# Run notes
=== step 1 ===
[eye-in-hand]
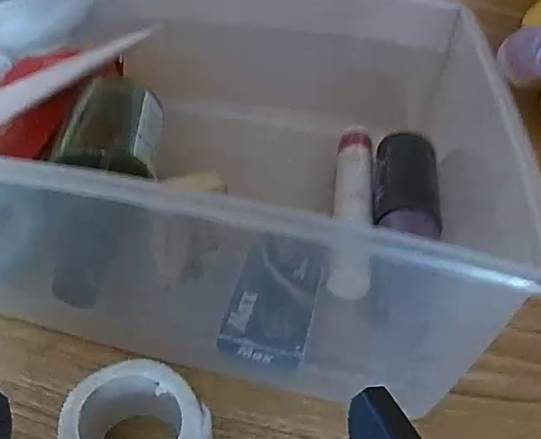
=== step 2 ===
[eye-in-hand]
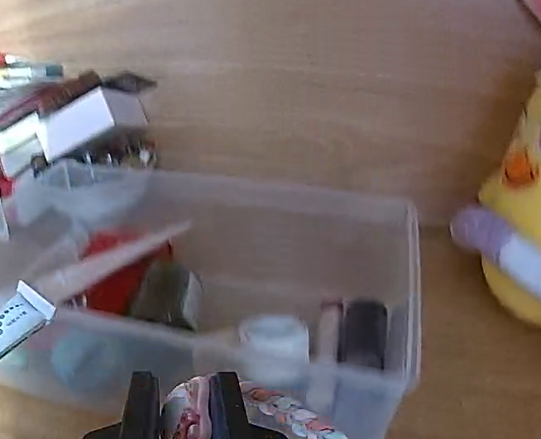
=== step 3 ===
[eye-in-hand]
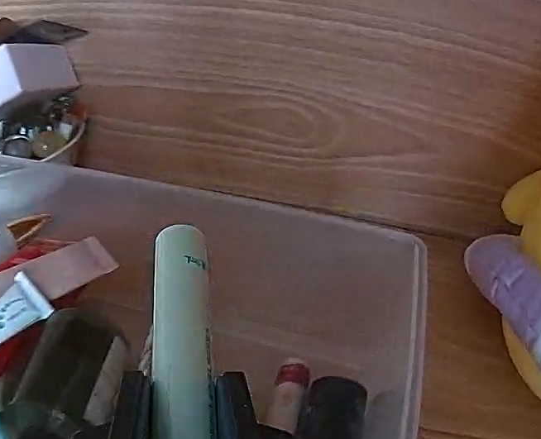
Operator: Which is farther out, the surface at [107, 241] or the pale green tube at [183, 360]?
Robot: surface at [107, 241]
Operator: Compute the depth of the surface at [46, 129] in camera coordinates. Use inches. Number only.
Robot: 12.0
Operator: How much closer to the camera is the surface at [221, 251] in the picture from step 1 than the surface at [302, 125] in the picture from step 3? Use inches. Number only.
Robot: 8.6
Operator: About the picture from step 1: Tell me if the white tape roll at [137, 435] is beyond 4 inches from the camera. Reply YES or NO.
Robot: YES
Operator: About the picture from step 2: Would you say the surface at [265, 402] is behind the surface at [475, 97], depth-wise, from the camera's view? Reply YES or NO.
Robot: NO
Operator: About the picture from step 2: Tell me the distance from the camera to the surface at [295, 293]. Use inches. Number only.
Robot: 13.8
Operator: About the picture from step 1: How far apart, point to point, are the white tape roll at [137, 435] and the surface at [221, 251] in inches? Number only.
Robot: 2.7
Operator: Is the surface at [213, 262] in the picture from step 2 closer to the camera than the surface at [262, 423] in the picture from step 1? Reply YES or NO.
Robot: NO
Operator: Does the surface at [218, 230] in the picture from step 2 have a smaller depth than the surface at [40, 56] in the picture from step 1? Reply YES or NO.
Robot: NO
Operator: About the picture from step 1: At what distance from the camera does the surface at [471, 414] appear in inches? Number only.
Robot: 5.8
